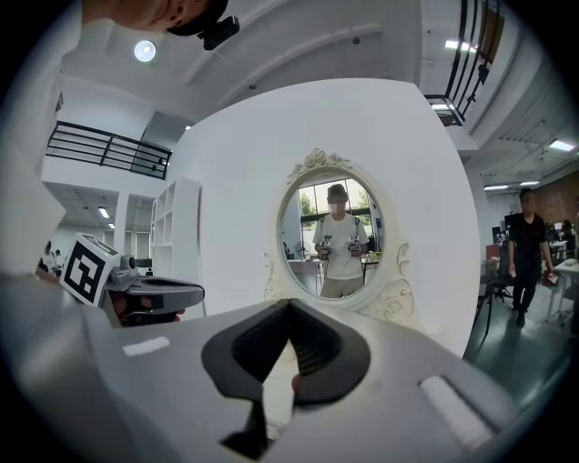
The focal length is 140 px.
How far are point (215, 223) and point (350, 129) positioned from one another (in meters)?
1.126

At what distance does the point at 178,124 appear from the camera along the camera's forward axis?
115.92 inches

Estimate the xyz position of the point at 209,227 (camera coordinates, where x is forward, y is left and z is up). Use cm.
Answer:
(110.5, 69.7, 3.1)

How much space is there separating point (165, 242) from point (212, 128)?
143.7 centimetres

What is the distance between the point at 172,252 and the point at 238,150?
103.1 centimetres

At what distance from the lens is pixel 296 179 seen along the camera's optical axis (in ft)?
2.033

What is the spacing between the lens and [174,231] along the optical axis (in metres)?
1.018

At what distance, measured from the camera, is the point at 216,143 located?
118.9 centimetres

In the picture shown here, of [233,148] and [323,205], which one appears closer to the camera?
[323,205]

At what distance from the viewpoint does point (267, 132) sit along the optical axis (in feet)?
2.595

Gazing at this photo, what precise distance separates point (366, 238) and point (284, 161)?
1.833ft

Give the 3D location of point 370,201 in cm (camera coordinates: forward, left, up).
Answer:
(50.1, -32.4, 12.0)

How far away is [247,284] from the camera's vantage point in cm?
85.0

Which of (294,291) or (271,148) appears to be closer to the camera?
(294,291)

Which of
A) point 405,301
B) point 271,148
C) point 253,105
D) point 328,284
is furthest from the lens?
point 253,105

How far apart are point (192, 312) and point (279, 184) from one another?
1.395m

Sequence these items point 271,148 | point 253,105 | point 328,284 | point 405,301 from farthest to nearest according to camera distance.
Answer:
point 253,105 > point 271,148 > point 328,284 > point 405,301

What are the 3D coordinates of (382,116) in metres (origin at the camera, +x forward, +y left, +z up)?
(0.466, -0.448, 0.548)

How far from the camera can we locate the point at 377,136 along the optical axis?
47.6cm

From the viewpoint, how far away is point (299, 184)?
0.639 meters

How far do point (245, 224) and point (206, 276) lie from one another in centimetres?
70.9

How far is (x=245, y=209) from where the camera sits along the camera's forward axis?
0.851 metres

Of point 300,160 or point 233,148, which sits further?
point 233,148
